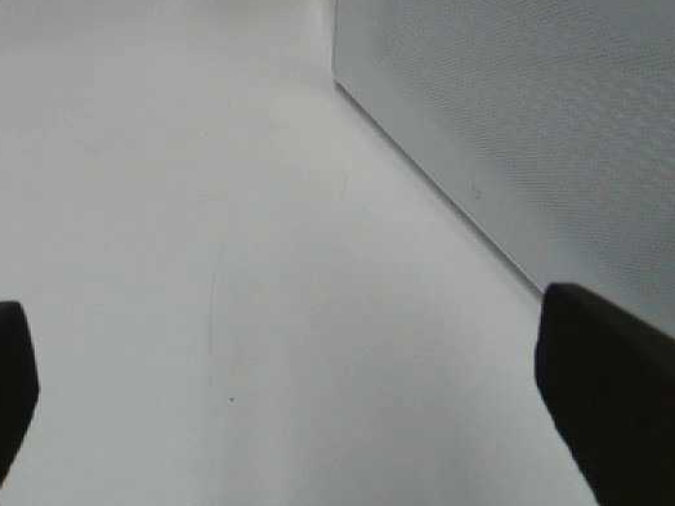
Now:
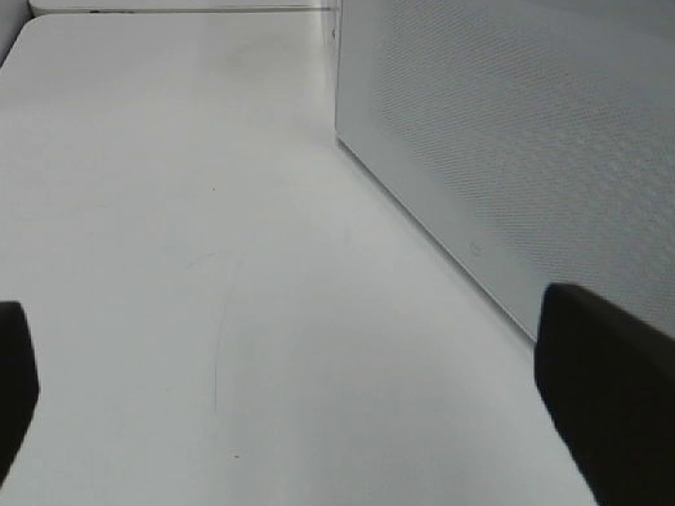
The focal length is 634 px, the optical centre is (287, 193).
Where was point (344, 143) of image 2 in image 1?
[342, 86]
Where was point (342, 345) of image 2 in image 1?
[339, 291]
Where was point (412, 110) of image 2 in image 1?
[414, 50]
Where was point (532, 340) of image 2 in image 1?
[531, 285]
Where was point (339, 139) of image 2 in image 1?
[337, 82]
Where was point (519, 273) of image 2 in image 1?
[520, 217]
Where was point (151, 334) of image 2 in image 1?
[145, 280]
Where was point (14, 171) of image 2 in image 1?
[1, 116]
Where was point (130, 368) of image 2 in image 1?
[125, 315]
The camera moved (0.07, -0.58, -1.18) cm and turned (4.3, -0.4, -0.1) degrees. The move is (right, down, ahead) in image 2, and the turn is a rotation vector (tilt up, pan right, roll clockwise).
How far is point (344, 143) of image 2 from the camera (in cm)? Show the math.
Same point in image 1: (342, 86)
Lens distortion: small
Without the rotation = (342, 86) rotated by (-4.3, 0.4, 0.1) degrees = (346, 134)
Disparity in y = 134 - 143 = -9 px, too small to triangulate
Estimated depth ~ 56.6 cm
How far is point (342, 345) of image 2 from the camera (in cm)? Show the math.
Same point in image 1: (339, 291)
Lens distortion: small
Without the rotation = (339, 291) rotated by (-4.3, 0.4, 0.1) degrees = (344, 341)
Disparity in y = 341 - 345 = -4 px, too small to triangulate
Estimated depth ~ 42.7 cm
